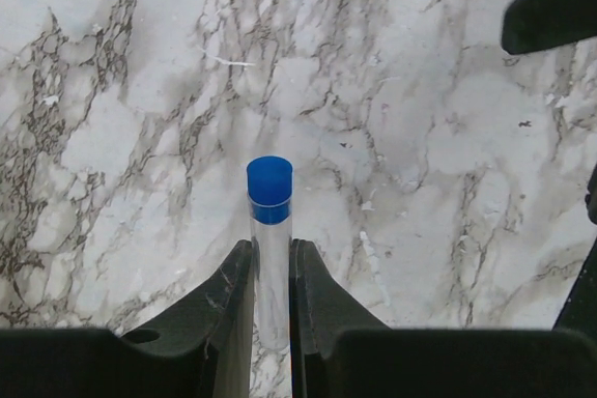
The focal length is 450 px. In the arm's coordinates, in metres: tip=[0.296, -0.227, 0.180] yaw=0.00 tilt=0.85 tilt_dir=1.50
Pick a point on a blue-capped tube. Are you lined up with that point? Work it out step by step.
Blue-capped tube: pixel (267, 171)
Where the gripper would land if lowered straight down: (276, 251)
Offset right in the picture ≈ -0.003 m
Offset up in the picture ≈ 0.026 m
Picture right, in the arm's axes = (cos(yaw), sin(yaw)) = (cos(0.00), sin(0.00)) = (1.000, 0.000)
Picture up, in the arm's axes = (-sin(yaw), cos(yaw)) = (0.000, 1.000)
Move = offset right × picture right + offset up × picture up = -0.003 × (1.000, 0.000) + 0.026 × (0.000, 1.000) = (-0.003, 0.026) m
Goal = tip + move = (0.296, -0.227) + (-0.003, 0.026) = (0.293, -0.201) m
Distance to move = √((-0.003)² + 0.026²) = 0.026 m
Lined up (within 0.02 m)? 0.026 ≥ 0.02, so no
